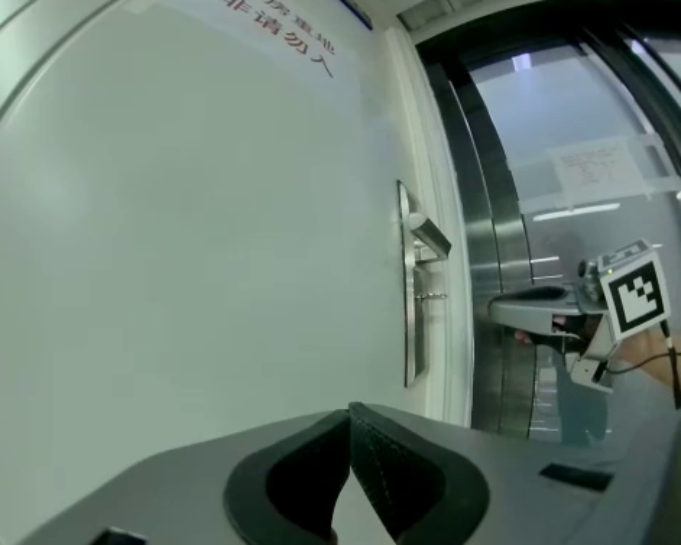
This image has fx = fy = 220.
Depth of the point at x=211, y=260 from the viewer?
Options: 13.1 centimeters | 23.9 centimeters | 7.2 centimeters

13.1 centimeters

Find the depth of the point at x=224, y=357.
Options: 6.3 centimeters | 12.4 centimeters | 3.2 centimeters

12.4 centimeters

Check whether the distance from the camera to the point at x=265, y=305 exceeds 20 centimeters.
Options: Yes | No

No

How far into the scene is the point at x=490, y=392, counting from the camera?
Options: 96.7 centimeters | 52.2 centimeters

52.2 centimeters

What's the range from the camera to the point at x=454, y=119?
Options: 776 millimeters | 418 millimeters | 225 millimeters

776 millimeters

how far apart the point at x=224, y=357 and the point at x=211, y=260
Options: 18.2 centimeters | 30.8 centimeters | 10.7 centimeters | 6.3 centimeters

6.3 centimeters

